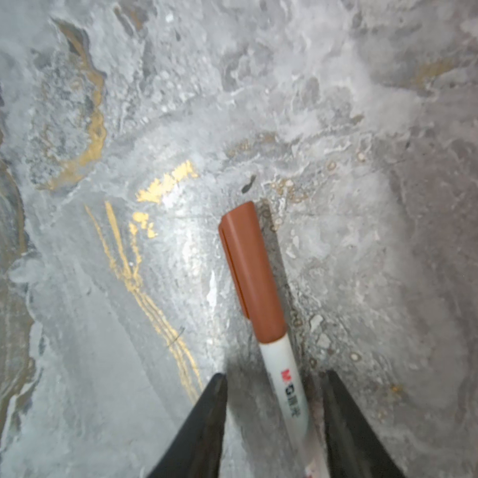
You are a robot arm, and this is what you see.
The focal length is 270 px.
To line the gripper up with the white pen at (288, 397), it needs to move 0.004 metres right.
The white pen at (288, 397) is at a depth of 0.087 metres.
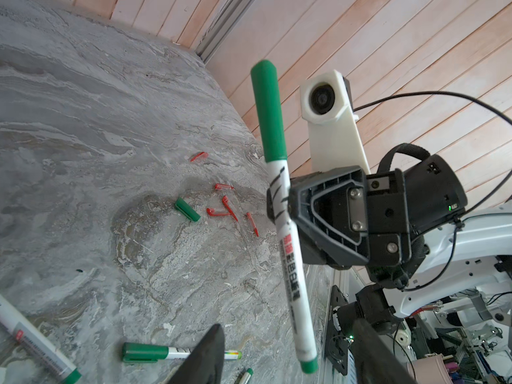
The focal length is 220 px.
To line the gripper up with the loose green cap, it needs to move 0.150 metres left.
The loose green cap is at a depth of 0.331 metres.
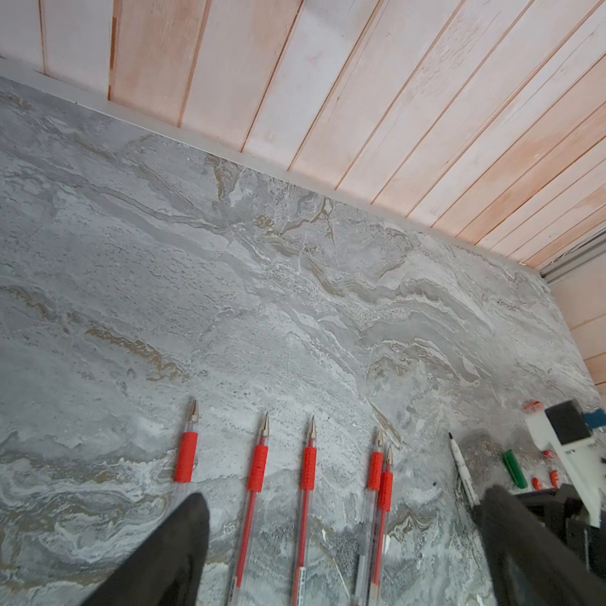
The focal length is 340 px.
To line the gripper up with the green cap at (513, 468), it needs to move 0.202 metres right.
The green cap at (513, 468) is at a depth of 0.412 metres.
